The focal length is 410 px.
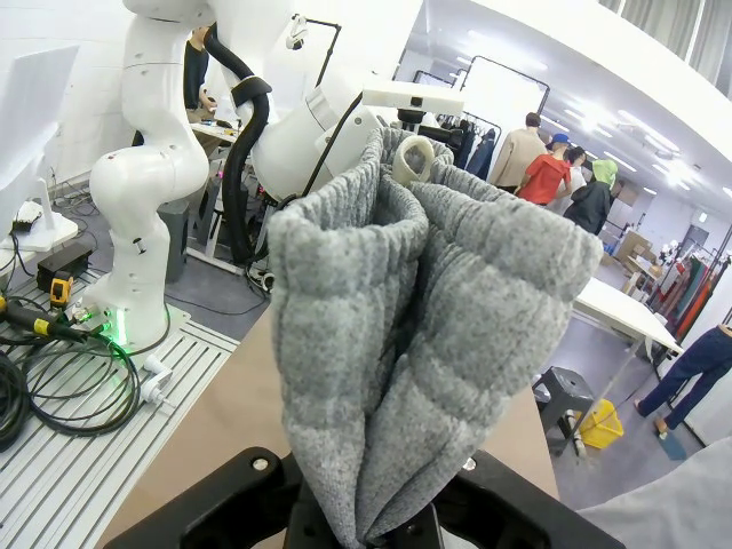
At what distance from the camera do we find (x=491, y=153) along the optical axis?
12.962ft

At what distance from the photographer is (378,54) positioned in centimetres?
350.3

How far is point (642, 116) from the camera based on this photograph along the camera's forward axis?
4024 mm

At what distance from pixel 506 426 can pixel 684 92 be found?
152.91 inches

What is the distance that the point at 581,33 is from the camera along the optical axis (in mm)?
2886

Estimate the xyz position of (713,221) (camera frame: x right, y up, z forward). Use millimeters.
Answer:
(5272, 960, 4643)

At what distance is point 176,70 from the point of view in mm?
550

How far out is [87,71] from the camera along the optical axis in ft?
7.224

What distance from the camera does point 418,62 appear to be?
5968mm

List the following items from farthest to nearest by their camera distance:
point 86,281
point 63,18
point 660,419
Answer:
point 660,419
point 63,18
point 86,281

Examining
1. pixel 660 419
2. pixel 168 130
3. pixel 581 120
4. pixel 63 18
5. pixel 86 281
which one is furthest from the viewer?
pixel 581 120

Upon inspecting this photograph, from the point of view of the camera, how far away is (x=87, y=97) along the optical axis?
2.335 m

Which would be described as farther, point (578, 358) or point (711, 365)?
point (578, 358)

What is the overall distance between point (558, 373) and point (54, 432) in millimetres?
2163

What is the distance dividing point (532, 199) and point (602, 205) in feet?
2.392

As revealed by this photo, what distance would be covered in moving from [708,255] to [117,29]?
21.108ft

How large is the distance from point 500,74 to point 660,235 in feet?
11.755

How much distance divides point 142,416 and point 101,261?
1.958 meters

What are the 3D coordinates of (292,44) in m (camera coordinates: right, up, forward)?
(-0.452, 1.474, 2.218)

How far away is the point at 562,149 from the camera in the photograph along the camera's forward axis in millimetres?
3464

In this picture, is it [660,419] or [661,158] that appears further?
[661,158]

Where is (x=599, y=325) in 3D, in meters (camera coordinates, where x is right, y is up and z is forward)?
(2.741, -0.479, 4.309)

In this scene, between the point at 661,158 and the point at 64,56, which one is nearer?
the point at 64,56
